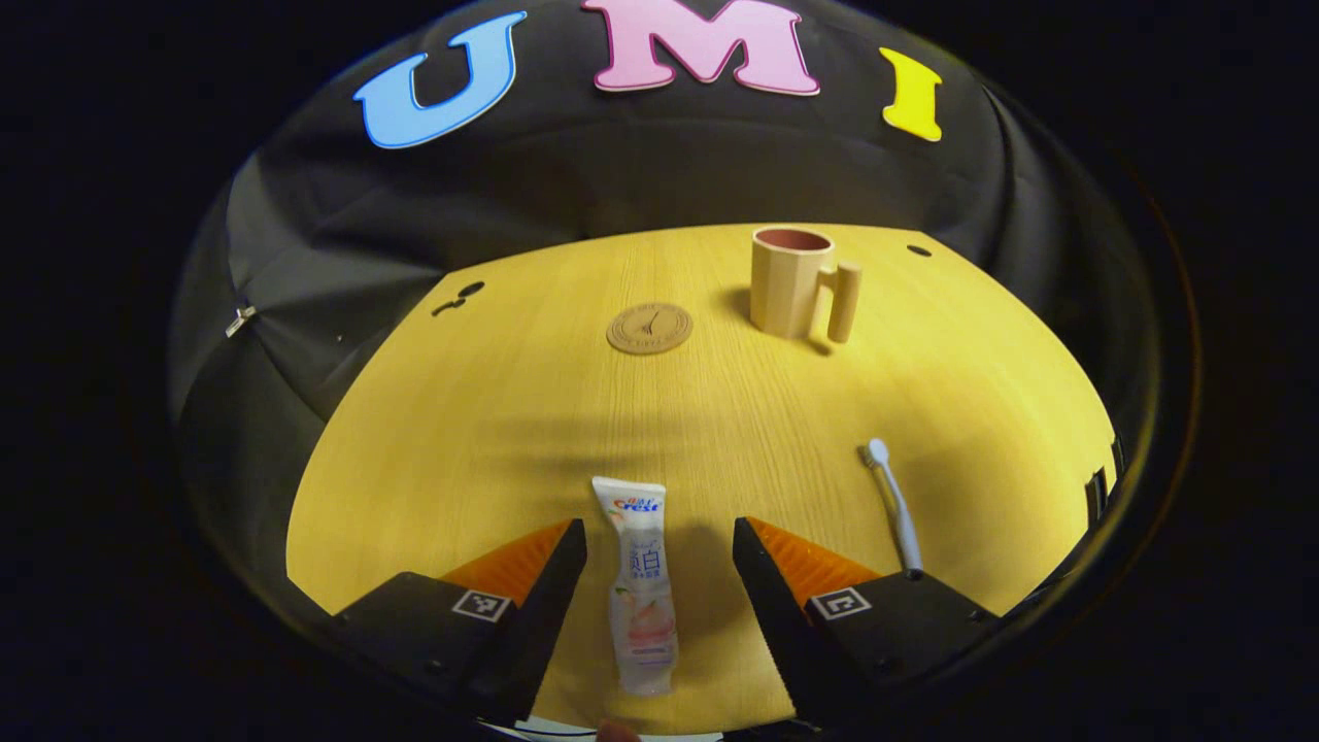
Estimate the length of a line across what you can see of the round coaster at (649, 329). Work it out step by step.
Physical span ≈ 9.1 cm
Edges: (605, 335), (693, 322)
Apparent span = √((693 − 605)² + (335 − 322)²) = 89 px
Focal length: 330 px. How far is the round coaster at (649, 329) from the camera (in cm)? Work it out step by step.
Distance from the camera = focal length × physical span / apparent span = 330 × 9.1 / 89 = 33.7 cm
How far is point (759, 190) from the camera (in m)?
0.478
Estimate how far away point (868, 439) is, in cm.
20.4
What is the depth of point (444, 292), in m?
0.507
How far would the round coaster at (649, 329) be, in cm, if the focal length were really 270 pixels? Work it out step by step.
Distance from the camera = focal length × physical span / apparent span = 270 × 9.1 / 89 = 27.6 cm
